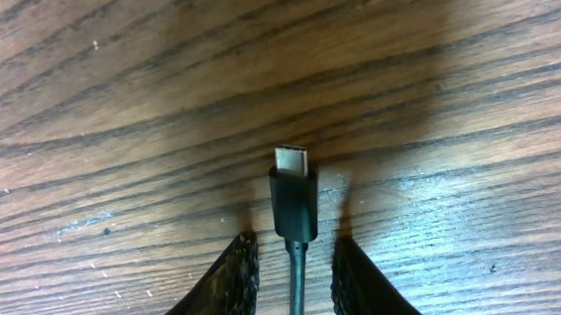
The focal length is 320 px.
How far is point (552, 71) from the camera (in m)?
0.068
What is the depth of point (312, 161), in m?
0.084
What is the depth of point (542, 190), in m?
0.081
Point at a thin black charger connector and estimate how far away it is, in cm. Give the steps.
Position in the image: (291, 179)
Edge pixels: (276, 231), (317, 227)
Span in the image = sqrt((317 - 276)**2 + (231 - 227)**2) = 41 px
Physical span ~ 1.1 cm
Depth = focal length * physical span / span in the image = 320 * 1.1 / 41 = 8.6 cm
